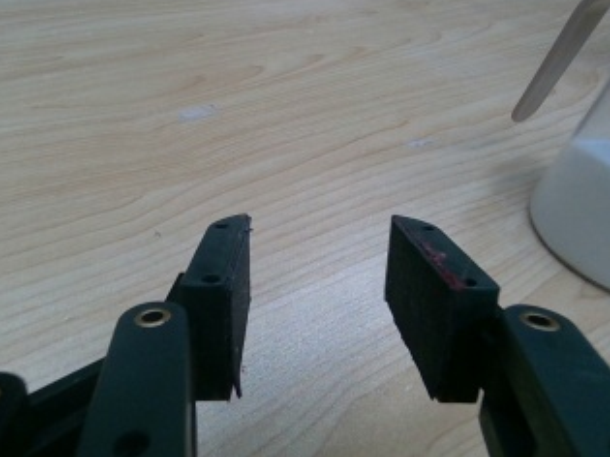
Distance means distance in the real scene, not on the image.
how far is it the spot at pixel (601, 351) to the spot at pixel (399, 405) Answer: 8.2 cm
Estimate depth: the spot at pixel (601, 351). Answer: 15.9 cm
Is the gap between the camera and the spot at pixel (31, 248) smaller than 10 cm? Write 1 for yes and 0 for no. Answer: 0
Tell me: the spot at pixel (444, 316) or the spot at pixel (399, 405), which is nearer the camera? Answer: The spot at pixel (444, 316)
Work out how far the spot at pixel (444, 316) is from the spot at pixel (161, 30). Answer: 31.1 cm
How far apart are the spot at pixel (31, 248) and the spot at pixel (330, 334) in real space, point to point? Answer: 12.1 cm
